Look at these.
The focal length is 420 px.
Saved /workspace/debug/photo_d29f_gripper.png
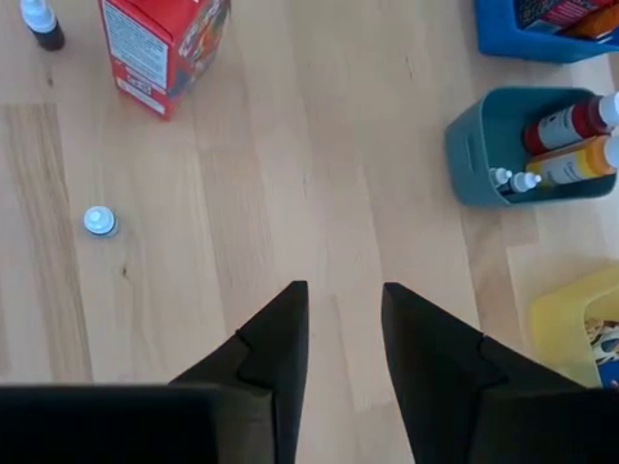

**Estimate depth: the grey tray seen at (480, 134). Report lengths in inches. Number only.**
13.5

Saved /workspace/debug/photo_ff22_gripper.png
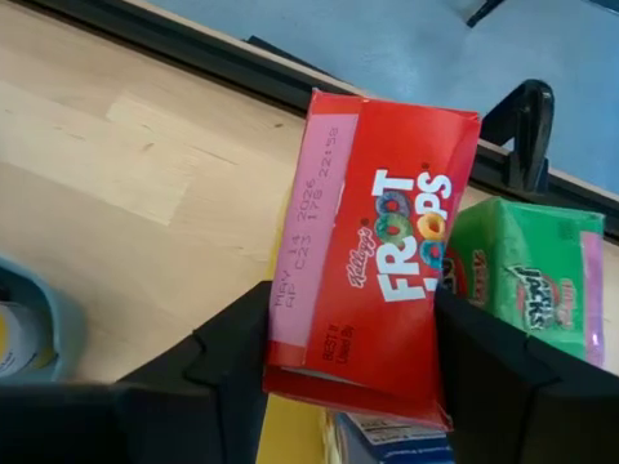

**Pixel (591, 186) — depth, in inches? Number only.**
11.1

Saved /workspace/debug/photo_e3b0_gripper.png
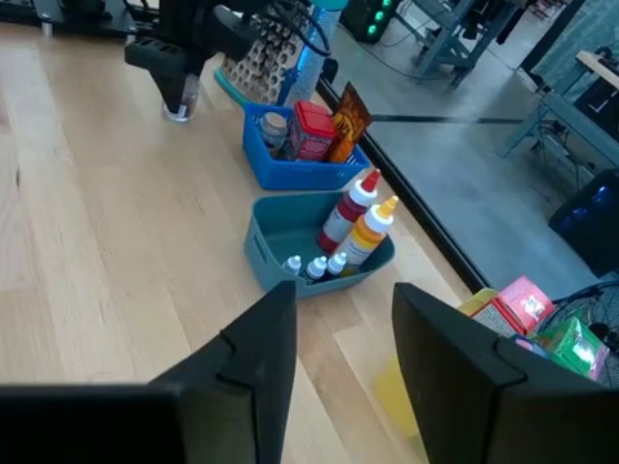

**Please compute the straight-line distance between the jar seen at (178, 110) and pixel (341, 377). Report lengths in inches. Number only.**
14.9

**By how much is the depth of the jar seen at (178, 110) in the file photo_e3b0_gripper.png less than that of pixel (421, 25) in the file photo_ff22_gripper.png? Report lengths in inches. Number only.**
32.0

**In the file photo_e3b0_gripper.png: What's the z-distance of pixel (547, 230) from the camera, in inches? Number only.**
105.6

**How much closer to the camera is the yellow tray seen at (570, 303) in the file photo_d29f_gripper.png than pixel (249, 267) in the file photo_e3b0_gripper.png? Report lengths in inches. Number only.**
2.7

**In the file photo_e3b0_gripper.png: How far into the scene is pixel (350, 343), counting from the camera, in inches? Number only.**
17.0

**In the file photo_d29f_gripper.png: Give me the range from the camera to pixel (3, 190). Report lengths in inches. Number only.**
11.1

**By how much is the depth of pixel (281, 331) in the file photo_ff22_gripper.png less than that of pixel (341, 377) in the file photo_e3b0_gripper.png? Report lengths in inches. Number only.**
12.5

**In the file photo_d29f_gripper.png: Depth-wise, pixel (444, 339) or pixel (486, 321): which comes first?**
pixel (444, 339)

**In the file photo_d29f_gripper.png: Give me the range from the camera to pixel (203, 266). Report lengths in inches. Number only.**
12.6

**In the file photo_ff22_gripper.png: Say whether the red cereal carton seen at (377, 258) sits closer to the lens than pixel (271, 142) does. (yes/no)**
yes

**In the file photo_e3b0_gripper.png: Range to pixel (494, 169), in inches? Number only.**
116.7

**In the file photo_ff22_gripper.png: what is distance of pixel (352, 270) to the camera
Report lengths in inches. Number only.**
3.4

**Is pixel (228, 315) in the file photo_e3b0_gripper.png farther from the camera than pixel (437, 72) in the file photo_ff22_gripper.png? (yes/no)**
no

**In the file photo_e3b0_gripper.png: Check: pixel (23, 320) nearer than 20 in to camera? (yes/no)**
yes

